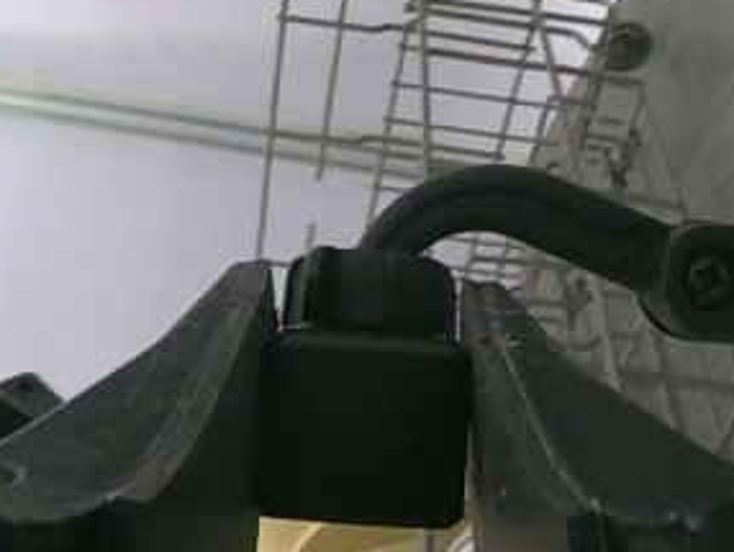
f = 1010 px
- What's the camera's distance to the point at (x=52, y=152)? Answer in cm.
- 101 cm.
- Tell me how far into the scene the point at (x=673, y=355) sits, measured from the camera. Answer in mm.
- 538 mm.
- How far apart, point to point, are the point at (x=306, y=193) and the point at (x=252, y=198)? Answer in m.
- 0.05 m.
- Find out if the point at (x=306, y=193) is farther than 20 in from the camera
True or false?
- True.
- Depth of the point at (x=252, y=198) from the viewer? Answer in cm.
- 102 cm.
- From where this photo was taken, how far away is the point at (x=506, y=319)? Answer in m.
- 0.12 m.
